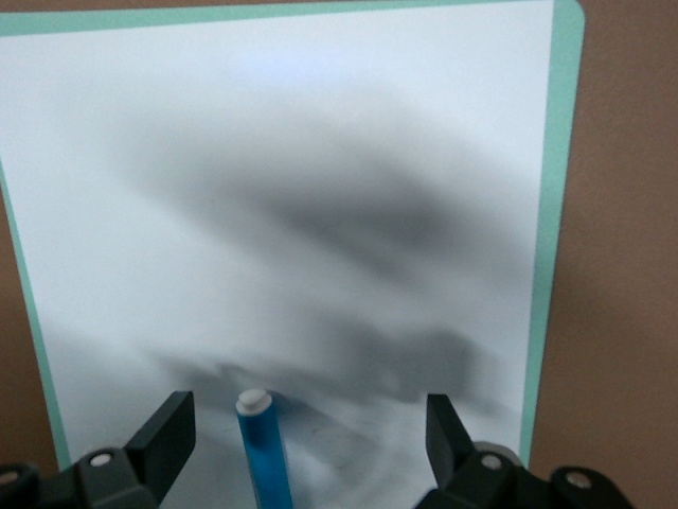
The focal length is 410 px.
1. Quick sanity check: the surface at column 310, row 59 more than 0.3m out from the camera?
No
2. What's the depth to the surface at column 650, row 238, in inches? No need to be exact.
About 6in
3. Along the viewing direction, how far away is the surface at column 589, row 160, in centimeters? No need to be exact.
About 15cm
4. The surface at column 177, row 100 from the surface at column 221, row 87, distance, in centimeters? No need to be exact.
About 2cm
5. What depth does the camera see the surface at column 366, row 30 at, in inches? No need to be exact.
About 6in
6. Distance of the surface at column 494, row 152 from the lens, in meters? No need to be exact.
About 0.15m
